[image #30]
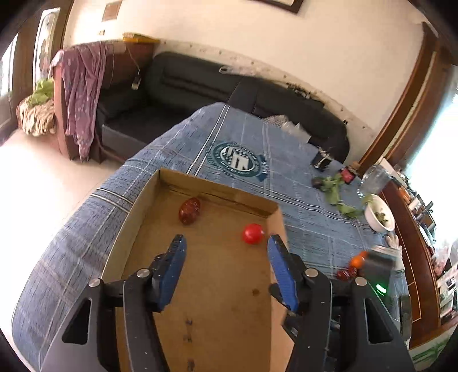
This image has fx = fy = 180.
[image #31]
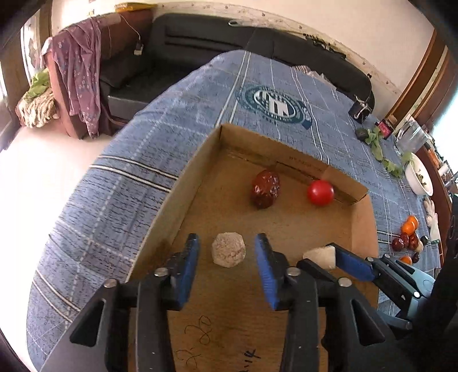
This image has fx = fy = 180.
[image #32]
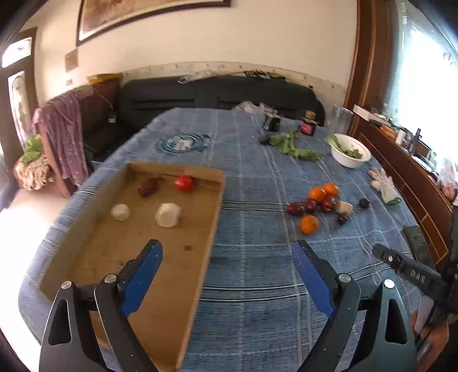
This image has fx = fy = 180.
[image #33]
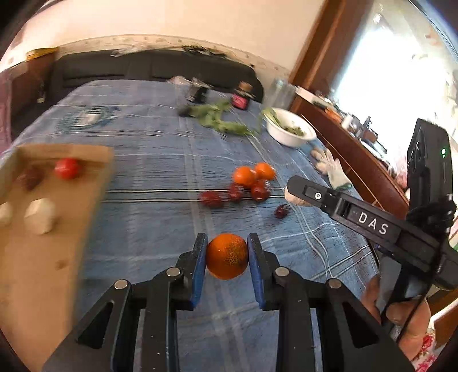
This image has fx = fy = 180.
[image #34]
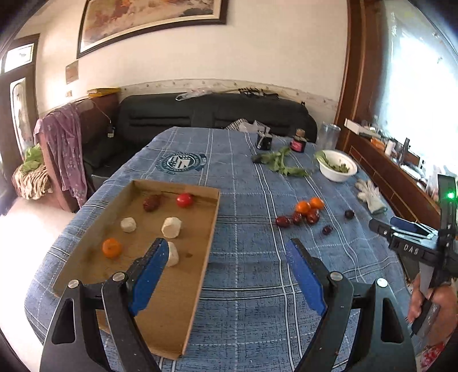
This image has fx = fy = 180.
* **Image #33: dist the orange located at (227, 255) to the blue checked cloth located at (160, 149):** 0.223 metres.
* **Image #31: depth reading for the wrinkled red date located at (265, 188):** 0.156 metres.
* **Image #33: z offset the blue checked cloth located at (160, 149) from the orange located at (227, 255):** 0.161 metres.
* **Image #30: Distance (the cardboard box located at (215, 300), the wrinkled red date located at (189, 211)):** 0.123 metres.
